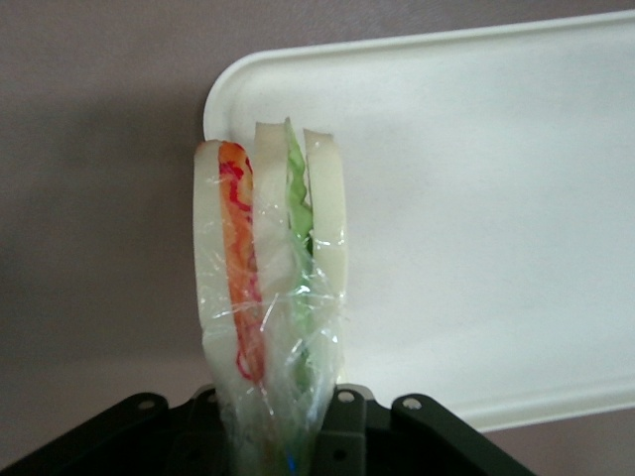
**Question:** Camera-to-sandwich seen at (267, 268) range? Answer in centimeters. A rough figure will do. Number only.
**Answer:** 11

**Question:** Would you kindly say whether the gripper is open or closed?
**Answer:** Closed around the wrapped item.

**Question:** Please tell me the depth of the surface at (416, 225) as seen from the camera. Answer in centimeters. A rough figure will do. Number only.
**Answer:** 23

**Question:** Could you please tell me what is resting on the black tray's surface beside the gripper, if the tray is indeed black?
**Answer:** The tray is actually white.

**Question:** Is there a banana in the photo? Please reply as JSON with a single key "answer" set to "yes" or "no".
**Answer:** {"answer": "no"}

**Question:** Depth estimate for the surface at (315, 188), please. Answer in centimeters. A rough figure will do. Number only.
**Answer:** 12

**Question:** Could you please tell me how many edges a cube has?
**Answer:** Twelve edges.

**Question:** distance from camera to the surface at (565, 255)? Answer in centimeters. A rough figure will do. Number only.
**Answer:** 25

